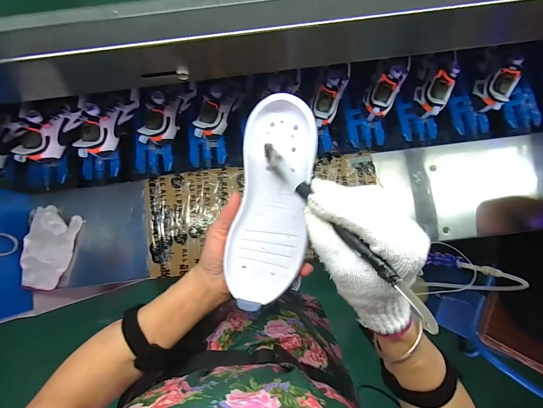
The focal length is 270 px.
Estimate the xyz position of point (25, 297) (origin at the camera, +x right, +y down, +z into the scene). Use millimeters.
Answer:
(-561, 212, 618)

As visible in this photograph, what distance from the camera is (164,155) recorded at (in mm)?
706

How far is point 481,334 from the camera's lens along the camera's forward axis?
847mm

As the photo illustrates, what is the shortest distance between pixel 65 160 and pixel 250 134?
2.184ft

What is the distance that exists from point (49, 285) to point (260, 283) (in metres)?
0.582

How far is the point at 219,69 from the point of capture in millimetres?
673

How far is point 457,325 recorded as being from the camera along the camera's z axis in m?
0.924

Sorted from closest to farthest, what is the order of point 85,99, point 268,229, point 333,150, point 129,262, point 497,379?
1. point 268,229
2. point 85,99
3. point 129,262
4. point 333,150
5. point 497,379

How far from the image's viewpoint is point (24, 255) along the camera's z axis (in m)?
0.606

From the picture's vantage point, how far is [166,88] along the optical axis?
0.622 meters

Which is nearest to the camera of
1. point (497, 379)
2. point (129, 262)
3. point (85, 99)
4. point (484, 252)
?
point (85, 99)

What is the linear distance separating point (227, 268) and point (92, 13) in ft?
1.078

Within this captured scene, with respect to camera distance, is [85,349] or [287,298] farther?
[287,298]

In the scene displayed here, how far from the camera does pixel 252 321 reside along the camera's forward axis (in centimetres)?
41.3

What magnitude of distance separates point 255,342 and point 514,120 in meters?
0.853

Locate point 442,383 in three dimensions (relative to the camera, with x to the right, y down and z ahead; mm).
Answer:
(177, 186, 281)

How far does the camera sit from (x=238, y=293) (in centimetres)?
30.7

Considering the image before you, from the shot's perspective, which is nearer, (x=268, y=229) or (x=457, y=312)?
(x=268, y=229)

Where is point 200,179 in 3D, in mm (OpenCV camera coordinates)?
(-174, -59, 663)

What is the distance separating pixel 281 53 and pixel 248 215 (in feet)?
1.729

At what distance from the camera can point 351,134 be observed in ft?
2.339

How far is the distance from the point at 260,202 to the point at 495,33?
78.5cm

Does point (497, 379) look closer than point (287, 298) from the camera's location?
No
